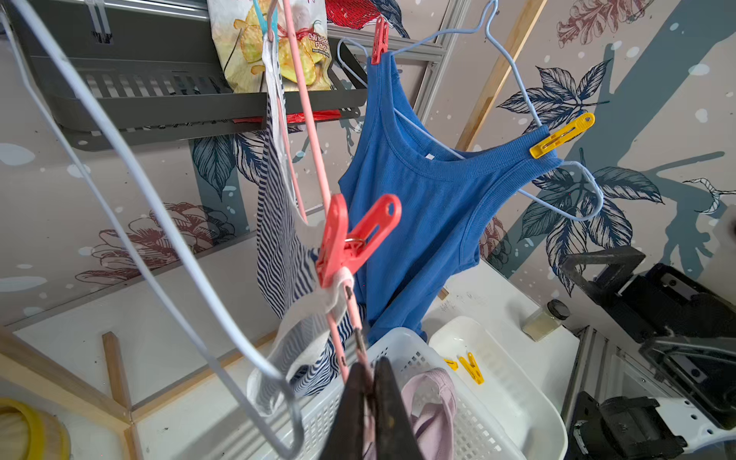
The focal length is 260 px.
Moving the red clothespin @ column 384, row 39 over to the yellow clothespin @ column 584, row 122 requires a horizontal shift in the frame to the right.
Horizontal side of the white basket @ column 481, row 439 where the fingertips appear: left
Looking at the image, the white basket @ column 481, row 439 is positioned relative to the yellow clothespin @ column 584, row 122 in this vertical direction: down.
